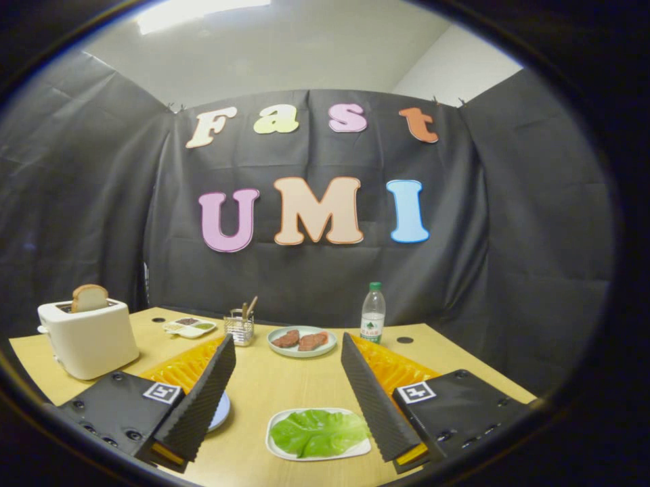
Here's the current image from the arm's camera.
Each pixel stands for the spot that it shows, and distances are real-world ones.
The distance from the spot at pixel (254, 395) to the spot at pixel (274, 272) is 61cm.
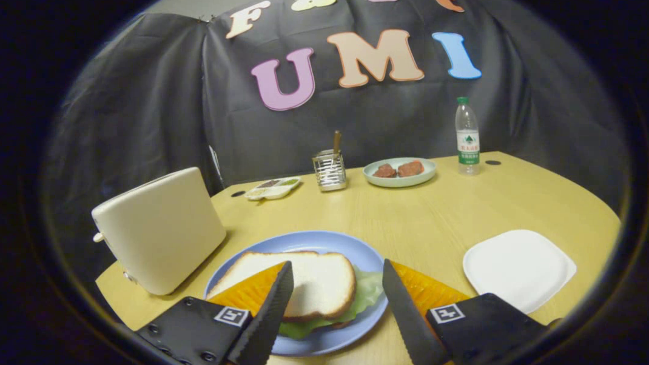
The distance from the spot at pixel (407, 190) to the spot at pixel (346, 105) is 51cm.
